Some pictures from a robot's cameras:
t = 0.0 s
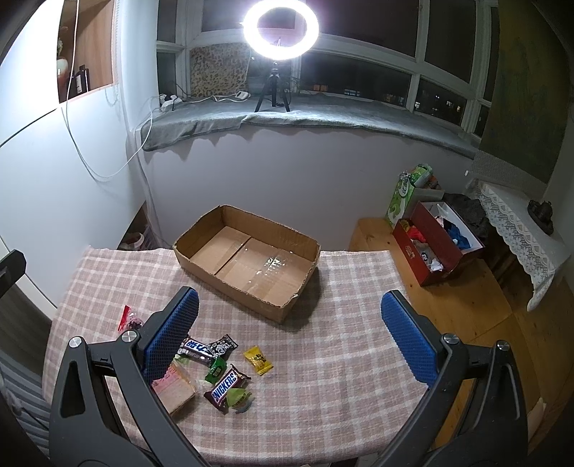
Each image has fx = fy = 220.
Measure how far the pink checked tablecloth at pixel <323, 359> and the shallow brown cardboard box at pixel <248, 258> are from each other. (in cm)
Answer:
25.5 cm
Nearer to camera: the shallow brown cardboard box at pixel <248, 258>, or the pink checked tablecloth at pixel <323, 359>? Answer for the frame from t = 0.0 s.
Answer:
the pink checked tablecloth
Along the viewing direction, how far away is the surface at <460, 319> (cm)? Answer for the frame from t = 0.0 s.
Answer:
58.8 cm
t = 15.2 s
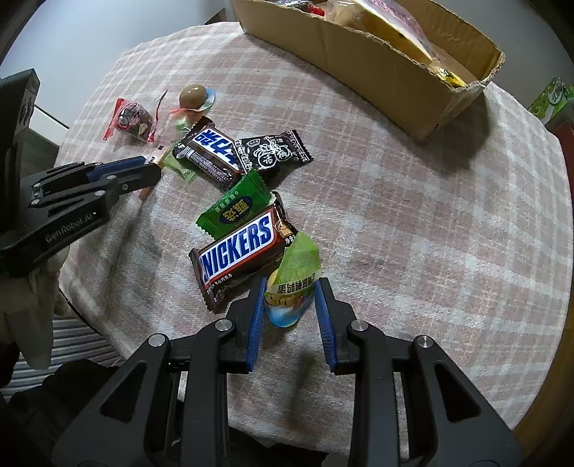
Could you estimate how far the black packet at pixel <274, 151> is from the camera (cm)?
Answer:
13.3 cm
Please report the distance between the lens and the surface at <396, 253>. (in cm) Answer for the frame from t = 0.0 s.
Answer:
83.0 cm
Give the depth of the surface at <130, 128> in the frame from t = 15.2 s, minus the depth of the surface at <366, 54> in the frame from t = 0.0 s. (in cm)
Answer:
-90.5 cm
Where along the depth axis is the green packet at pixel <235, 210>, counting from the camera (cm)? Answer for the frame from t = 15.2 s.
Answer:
12.9 cm
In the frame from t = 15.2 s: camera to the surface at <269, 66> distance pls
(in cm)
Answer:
17.0 cm
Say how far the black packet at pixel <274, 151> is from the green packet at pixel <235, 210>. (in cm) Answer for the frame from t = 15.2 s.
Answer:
4.4 cm
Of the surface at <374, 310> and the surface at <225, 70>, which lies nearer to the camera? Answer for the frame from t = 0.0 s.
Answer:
the surface at <374, 310>
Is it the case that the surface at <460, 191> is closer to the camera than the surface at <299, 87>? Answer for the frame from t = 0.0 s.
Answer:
yes
